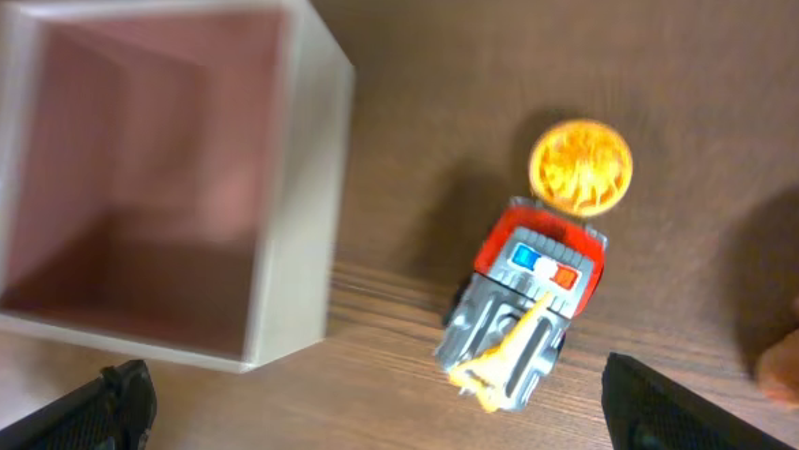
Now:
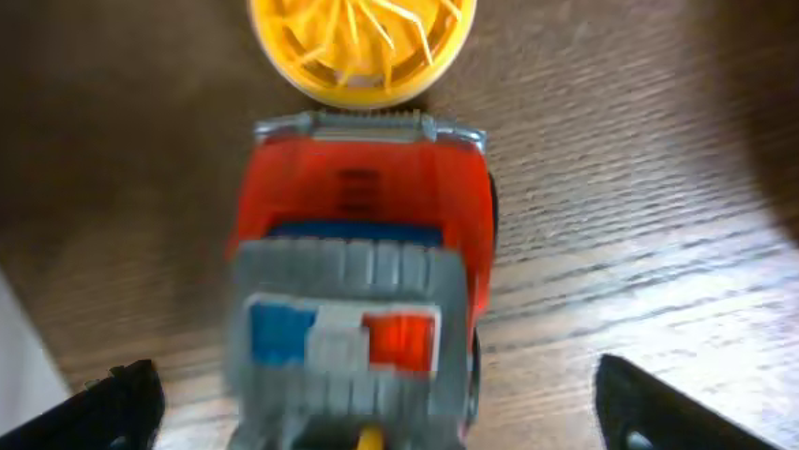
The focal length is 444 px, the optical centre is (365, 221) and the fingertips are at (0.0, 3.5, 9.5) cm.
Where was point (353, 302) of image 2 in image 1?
[554, 259]
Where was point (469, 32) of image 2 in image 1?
[617, 202]
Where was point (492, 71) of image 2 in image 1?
[619, 225]
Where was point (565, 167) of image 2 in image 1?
[637, 282]
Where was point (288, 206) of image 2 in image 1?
[532, 226]
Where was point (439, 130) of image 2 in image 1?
[591, 230]
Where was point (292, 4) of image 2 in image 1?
[550, 161]
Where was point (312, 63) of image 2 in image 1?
[547, 185]
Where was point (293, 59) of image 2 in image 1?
[541, 180]
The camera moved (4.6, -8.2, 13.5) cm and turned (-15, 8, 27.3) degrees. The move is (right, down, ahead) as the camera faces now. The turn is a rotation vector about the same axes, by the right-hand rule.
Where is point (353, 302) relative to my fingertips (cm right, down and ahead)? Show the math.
In image 1: (554, 259)
Lens distortion: small
Without the rotation = (554, 259) rotated by (15, -8, -27.3) degrees = (461, 71)
Disparity in y = 71 − 302 = -231 px
Pixels from centre = 71 − 221 = -150 px
Depth = (focal length × move down − pixels from centre × move ahead) ÷ disparity = (444 × (-8.2) − (-150) × 13.5) ÷ (-231) = (-3640.8 − (-2025)) ÷ (-231) = -1615.8 ÷ (-231) = 7.0 cm
Right of the camera = (x − centre x) × depth ÷ focal length = (353 − 365) × 7.0 ÷ 444 = -0.2 cm
Down from the camera = (y − centre y) × depth ÷ focal length = (302 − 221) × 7.0 ÷ 444 = 1.3 cm
Offset = (right, down, depth) − fingertips = (-0.2, 1.3, 7.0) − (0.0, 3.5, 9.5) = (-0.2, -2.2, -2.5) cm
If I closed now, would that point be between the fingertips? no
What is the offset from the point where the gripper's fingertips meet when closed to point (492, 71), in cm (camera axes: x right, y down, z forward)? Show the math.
In image 1: (619, 225)
Lens distortion: small
Without the rotation = (619, 225) rotated by (15, -8, -27.3) degrees = (504, 9)
Disparity in y = 9 − 71 = -62 px
Pixels from centre = 9 − 221 = -212 px
Depth = (focal length × move down − pixels from centre × move ahead) ÷ disparity = (444 × (-8.2) − (-212) × 13.5) ÷ (-62) = (-3640.8 − (-2862)) ÷ (-62) = -778.8 ÷ (-62) = 12.6 cm
Right of the camera = (x − centre x) × depth ÷ focal length = (492 − 365) × 12.6 ÷ 444 = 3.6 cm
Down from the camera = (y − centre y) × depth ÷ focal length = (71 − 221) × 12.6 ÷ 444 = -4.3 cm
Offset = (right, down, depth) − fingertips = (3.6, -4.3, 12.6) − (0.0, 3.5, 9.5) = (3.6, -7.8, 3.1) cm
If I closed now, would that point be between the fingertips? no
